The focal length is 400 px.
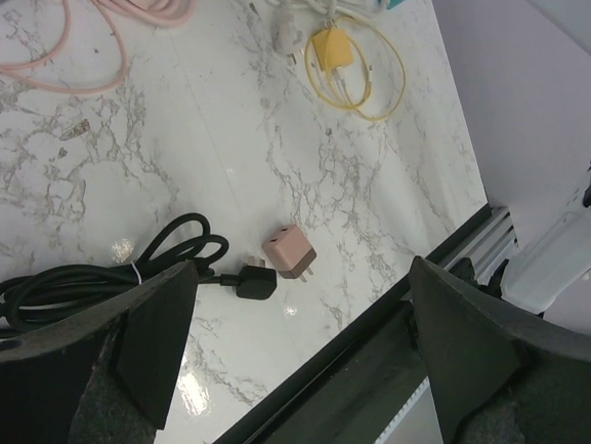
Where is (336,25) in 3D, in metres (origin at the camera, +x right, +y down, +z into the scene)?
(0.054, -0.258, 0.520)

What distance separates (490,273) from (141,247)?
0.630 metres

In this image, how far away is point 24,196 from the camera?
0.970ft

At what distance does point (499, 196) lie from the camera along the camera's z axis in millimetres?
807

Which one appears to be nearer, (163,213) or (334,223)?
(163,213)

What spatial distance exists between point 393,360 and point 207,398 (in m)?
0.271

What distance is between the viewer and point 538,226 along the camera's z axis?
777 mm

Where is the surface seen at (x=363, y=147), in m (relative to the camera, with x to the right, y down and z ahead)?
(0.091, -0.100, 0.537)

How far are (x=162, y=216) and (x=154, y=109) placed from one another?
0.318 feet

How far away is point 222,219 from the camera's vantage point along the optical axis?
15.59 inches

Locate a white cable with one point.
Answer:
[300,1]

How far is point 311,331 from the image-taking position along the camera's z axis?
0.456 meters

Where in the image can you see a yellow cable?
[352, 104]

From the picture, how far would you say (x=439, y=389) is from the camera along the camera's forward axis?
0.115 m

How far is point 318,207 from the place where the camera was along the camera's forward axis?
476 mm

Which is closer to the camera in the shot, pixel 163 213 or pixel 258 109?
pixel 163 213

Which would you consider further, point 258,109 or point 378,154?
point 378,154

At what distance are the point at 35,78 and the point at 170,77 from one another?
0.109 metres

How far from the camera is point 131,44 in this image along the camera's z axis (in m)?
0.353
